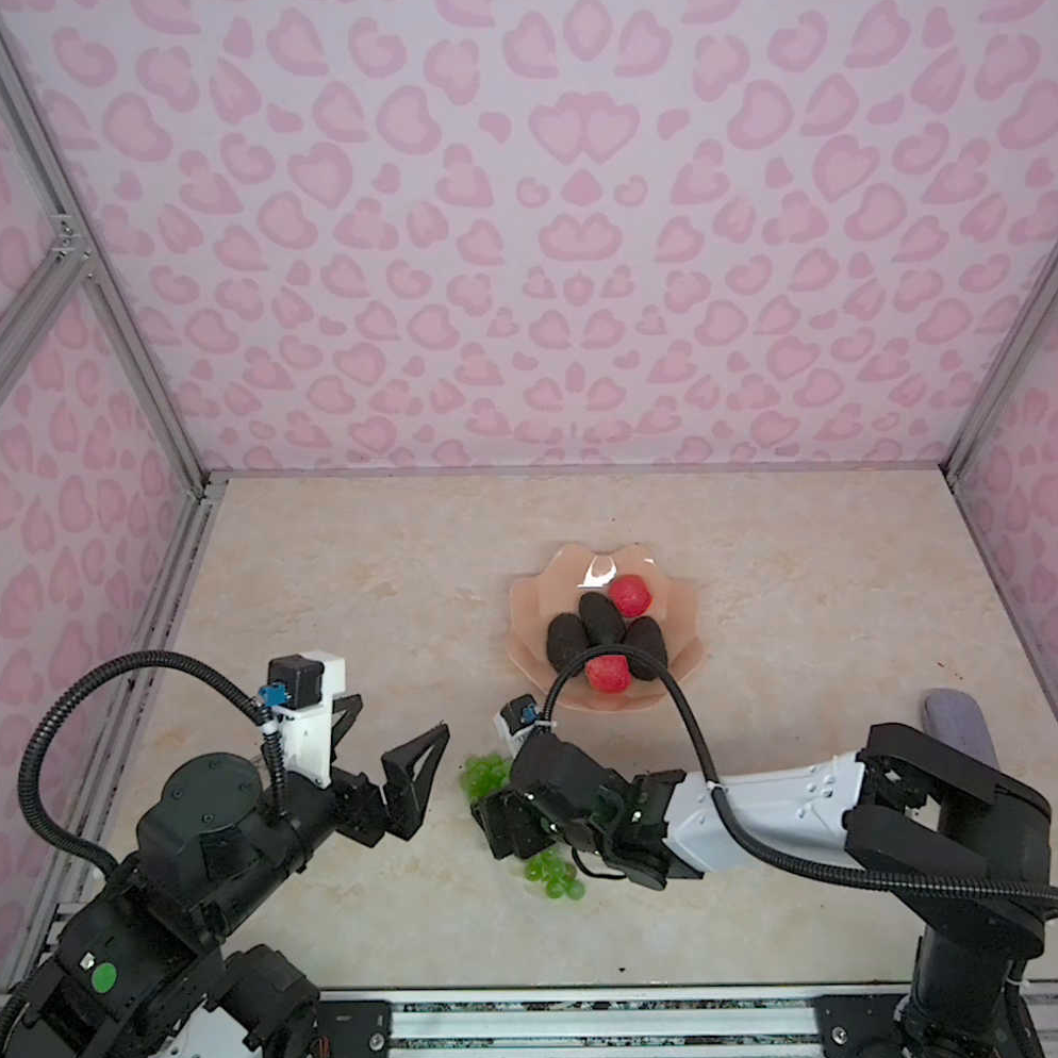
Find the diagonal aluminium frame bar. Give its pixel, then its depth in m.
(61, 254), 0.921 m
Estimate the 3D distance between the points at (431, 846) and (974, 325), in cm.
96.6
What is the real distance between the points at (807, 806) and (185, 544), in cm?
98.4
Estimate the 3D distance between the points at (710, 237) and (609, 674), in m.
0.55
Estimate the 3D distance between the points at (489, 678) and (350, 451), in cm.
46.0
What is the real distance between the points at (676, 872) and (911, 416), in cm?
85.0
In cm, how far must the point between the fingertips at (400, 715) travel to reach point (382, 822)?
9.7
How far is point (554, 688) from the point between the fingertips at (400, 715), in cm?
17.8
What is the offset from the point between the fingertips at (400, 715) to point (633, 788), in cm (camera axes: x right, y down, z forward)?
20.0, 7.3, 3.9
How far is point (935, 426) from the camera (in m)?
1.21
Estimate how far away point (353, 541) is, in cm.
116.6
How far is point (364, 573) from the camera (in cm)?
111.5
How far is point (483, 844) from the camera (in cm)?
87.3
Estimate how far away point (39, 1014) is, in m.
0.46
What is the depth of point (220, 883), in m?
0.49
